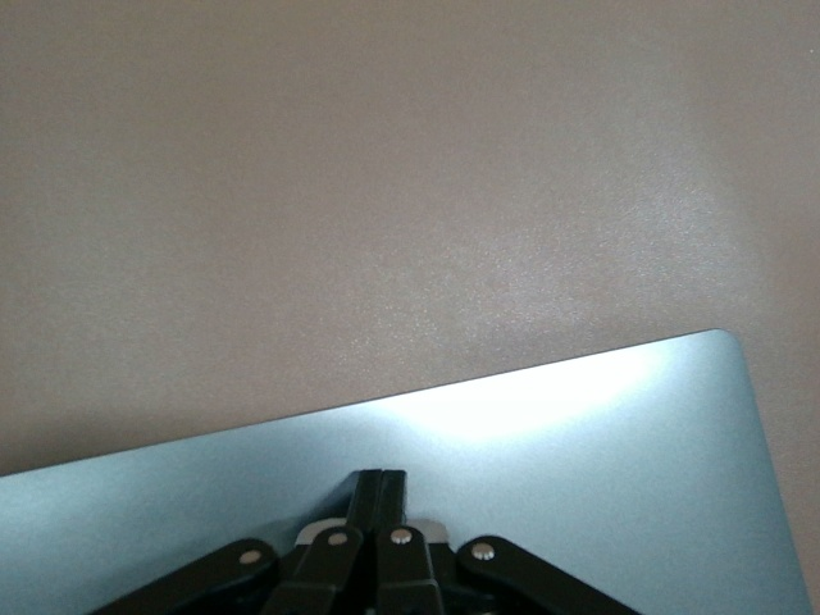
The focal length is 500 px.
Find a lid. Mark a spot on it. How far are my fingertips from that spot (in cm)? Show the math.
Where the fingertips would meet: at (382, 500), depth ≈ 16.4 cm
Lid: at (588, 436), depth ≈ 18.2 cm
Ahead = object depth - fingertip depth = 18.2 - 16.4 = 1.8 cm
Right of the fingertips ≈ 7.4 cm
Down from the fingertips ≈ -1.7 cm
Total distance = √(ahead² + right² + down²) = √(1.8² + 7.4² + (-1.7)²) = 7.8 cm
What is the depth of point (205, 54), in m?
0.18
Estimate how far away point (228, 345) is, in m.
0.17
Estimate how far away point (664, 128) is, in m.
0.21
